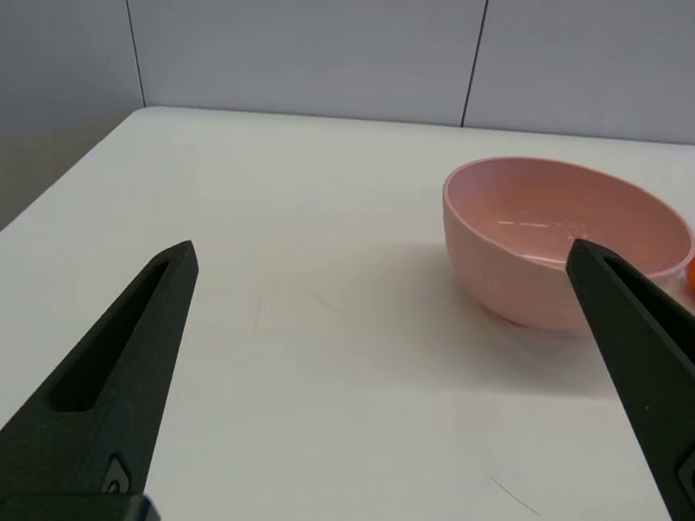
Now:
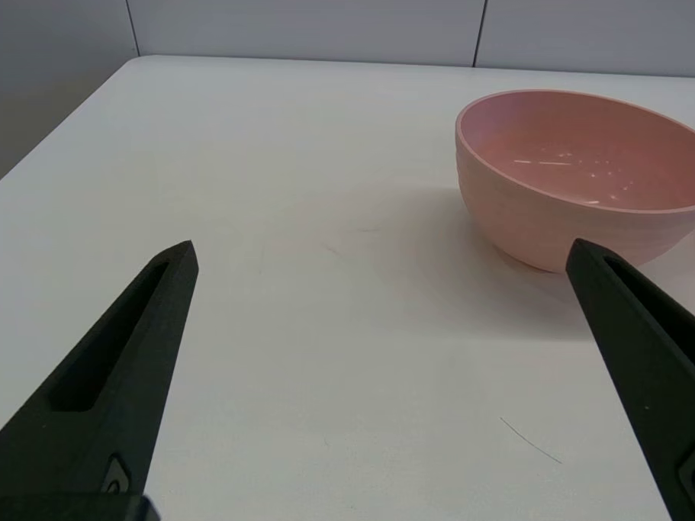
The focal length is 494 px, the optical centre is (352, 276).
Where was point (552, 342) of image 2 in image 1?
[532, 397]
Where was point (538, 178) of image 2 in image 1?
[520, 239]
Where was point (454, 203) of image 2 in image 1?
[441, 261]
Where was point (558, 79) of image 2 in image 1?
[540, 142]
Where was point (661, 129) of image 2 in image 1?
[631, 197]
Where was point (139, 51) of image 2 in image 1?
[145, 102]
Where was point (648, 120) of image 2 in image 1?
[619, 189]
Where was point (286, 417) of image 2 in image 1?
[276, 466]
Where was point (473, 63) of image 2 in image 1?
[461, 123]
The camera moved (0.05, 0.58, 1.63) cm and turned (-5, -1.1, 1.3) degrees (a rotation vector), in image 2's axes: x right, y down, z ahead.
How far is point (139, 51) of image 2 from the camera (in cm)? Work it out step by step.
In image 1: (145, 102)
Lens distortion: small
Without the rotation = (145, 102) rotated by (5, 1.1, -1.3) degrees = (145, 58)
Parallax in y = 58 − 51 = 7 px, too small to triangulate
Depth ≈ 57.7 cm
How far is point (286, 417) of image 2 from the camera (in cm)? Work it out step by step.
In image 1: (276, 466)
Lens distortion: small
Without the rotation = (276, 466) rotated by (5, 1.1, -1.3) degrees = (291, 419)
Parallax in x = 291 − 286 = 5 px, too small to triangulate
Depth ≈ 22.2 cm
